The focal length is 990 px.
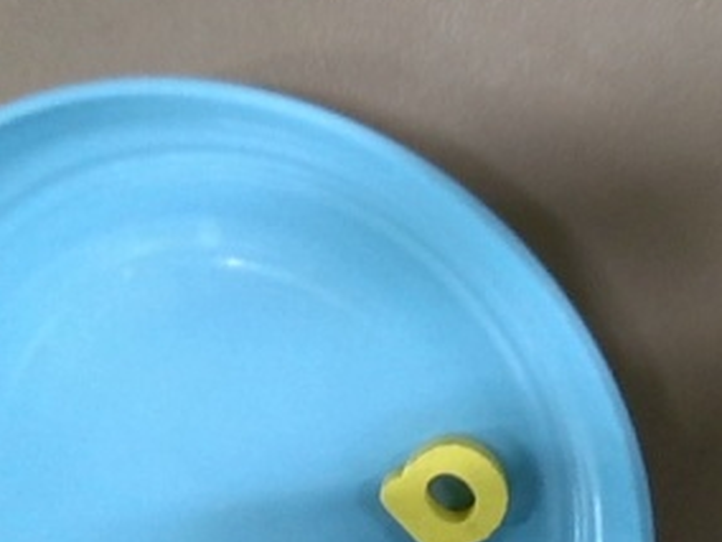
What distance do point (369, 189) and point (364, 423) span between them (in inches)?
2.09

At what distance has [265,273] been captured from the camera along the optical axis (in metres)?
0.21

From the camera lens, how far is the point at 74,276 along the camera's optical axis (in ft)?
0.73

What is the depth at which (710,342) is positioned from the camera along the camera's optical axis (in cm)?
20.4

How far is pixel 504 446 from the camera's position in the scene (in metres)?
0.21

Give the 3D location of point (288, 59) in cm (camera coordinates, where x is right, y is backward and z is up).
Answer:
(-1.5, -21.1, 4.5)

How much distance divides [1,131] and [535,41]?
11.0cm

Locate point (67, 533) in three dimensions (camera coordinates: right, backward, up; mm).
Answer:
(-69, -235, -62)

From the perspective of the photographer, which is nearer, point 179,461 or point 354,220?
point 354,220

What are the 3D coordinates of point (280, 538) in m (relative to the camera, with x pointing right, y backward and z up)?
(-0.018, -0.225, -0.061)

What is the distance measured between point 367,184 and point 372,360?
4.0cm

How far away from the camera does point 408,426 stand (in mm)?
213

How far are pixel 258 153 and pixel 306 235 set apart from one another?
2.0 centimetres

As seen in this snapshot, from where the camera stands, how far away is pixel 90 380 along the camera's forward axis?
22.7cm

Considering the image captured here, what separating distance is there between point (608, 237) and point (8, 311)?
0.442 ft

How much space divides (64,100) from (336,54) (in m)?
0.06

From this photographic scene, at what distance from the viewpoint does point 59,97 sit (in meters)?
0.20

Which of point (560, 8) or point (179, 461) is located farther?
point (179, 461)

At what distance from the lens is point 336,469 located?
0.718ft

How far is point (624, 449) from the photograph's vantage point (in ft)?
0.63
